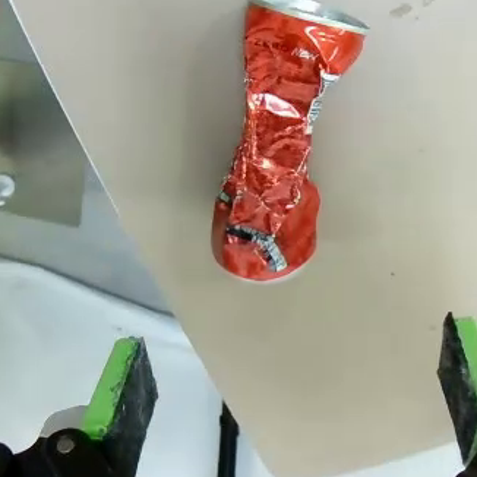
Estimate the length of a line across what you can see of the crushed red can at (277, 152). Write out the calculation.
True size ≈ 12.6 cm
Edges: (250, 278), (311, 2)
Size in the image = √((311 − 250)² + (278 − 2)²) = 283 px
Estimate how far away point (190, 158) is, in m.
0.268
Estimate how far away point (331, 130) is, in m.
0.255
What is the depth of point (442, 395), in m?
0.329
